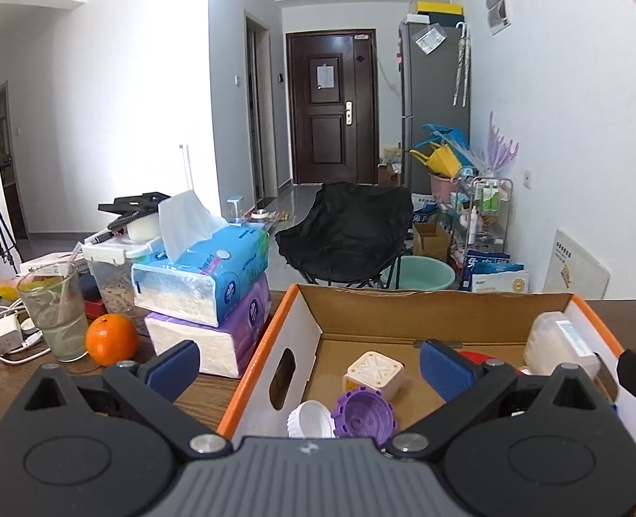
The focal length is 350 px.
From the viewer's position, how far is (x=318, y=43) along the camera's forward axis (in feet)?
12.540

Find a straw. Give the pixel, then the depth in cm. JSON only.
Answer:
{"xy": [66, 285], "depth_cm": 32.8}

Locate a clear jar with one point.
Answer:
(558,352)

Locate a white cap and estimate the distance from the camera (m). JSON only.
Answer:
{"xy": [310, 419], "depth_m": 0.244}

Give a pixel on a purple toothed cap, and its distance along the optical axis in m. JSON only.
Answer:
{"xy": [366, 417], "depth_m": 0.255}

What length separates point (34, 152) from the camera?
266.2 centimetres

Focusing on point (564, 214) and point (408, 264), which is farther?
point (408, 264)

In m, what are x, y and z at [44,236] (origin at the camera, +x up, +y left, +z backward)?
(0.253, 3.152, -3.070)

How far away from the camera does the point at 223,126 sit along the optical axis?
8.460 feet

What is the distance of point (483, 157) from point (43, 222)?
4.347 m

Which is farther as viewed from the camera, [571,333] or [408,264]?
[408,264]

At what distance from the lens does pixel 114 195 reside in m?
2.701

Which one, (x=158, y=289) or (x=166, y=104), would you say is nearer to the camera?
(x=158, y=289)

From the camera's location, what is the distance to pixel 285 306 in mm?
321

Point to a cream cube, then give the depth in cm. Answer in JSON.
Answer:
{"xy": [375, 373], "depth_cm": 28.6}

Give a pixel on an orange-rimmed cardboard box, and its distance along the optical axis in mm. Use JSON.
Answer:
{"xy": [433, 315], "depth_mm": 351}

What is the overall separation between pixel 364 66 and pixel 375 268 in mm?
3541

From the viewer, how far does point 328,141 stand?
4369 millimetres

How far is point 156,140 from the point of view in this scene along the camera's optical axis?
2.442 meters

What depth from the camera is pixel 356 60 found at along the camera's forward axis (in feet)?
12.646

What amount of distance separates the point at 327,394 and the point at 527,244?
1569 mm

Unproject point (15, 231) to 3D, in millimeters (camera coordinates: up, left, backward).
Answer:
(324, 3624, -2951)

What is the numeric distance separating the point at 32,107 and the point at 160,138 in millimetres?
1877
